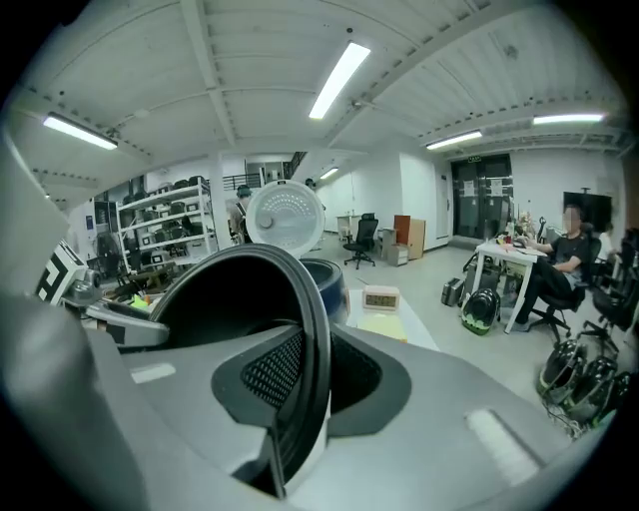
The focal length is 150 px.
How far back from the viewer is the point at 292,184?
1.590 ft

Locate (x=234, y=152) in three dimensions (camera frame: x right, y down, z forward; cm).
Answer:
(-167.4, -200.2, 250.7)

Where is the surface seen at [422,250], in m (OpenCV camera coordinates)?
(2.457, -0.027, 3.097)

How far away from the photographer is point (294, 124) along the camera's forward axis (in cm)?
229.3

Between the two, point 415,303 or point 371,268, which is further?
point 371,268

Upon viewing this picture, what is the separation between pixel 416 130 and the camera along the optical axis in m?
2.335

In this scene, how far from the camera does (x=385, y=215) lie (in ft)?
11.164

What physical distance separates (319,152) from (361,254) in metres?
2.616

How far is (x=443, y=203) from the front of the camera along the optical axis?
11.202 ft

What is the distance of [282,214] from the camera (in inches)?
19.89

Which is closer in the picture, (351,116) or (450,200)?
(351,116)

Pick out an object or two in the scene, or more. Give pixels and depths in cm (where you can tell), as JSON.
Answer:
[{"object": "dark blue rice cooker", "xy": [324, 279]}, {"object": "small white digital clock", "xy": [381, 296], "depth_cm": 50.5}, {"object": "round black metal inner pot", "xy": [220, 290], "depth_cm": 16.6}]

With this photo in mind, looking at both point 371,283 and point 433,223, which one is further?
point 433,223

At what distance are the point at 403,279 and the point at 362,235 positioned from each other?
1.331 metres

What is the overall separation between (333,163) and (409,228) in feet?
10.742

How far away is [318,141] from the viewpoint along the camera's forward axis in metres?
2.936

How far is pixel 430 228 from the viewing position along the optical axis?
10.953 ft

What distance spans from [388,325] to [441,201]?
4.678m
